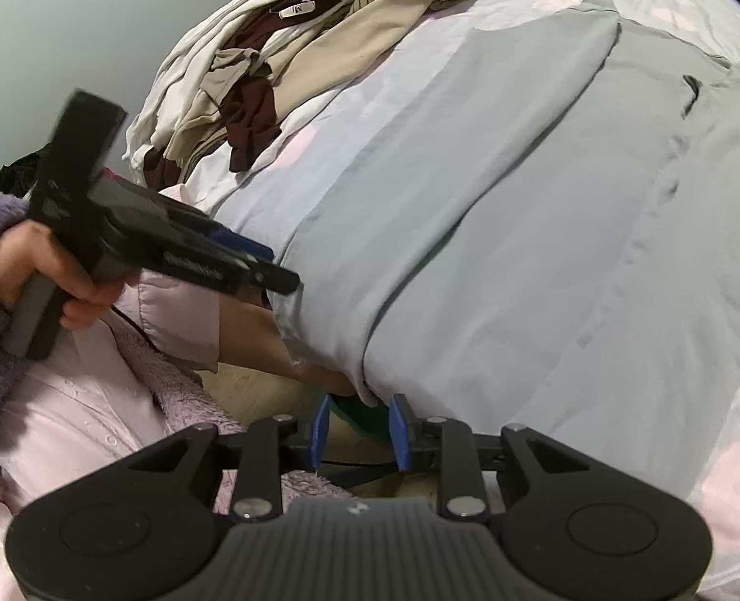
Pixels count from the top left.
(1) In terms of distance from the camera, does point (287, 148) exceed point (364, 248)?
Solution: Yes.
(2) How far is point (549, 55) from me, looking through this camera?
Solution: About 269 mm.
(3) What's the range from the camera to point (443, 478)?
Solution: About 65 mm.
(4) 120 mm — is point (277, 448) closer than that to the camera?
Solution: Yes.
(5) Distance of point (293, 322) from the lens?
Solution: About 277 mm.
